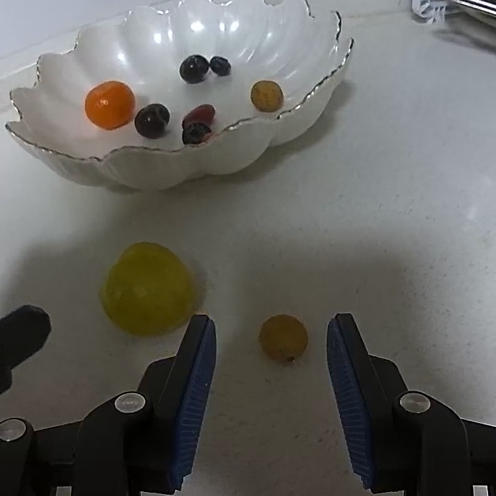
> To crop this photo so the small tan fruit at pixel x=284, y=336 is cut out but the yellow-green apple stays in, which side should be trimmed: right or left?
Right
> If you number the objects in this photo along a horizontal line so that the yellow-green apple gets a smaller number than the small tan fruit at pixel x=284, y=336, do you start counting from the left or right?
Left
